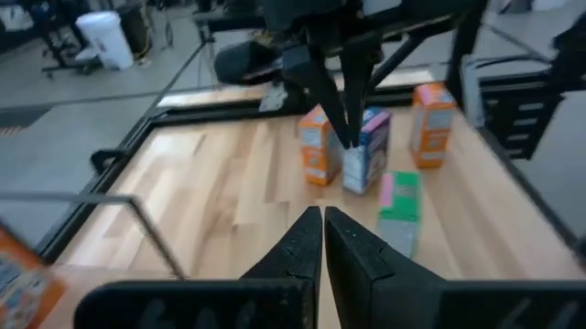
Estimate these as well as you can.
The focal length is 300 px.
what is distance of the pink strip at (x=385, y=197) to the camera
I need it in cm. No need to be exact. Depth: 31 centimetres.
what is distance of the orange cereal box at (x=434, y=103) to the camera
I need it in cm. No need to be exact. Depth: 45 centimetres.
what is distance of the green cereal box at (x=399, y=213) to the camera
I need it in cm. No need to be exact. Depth: 29 centimetres.
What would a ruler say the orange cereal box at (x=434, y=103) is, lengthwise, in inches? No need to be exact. That's around 6 inches.
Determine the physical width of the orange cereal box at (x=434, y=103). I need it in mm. roughly 56 millimetres
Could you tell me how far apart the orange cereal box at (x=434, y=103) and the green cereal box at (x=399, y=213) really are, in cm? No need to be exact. Roughly 24 centimetres in a straight line.
